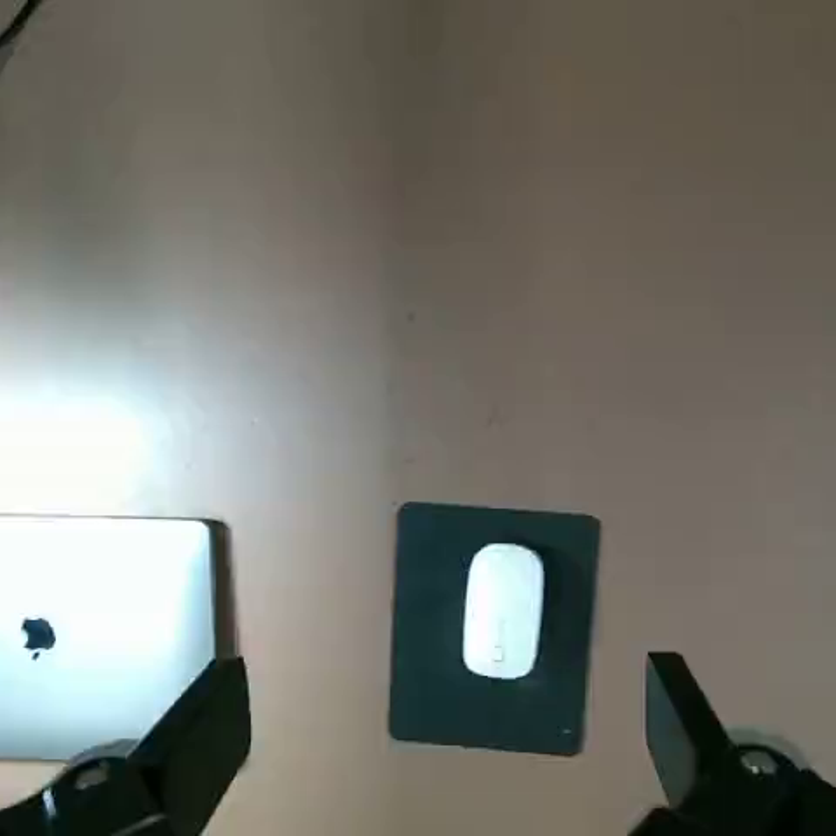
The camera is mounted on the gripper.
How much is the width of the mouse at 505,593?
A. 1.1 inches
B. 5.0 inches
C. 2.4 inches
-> C.
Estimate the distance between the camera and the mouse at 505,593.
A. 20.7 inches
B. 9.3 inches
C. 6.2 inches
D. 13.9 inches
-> A.
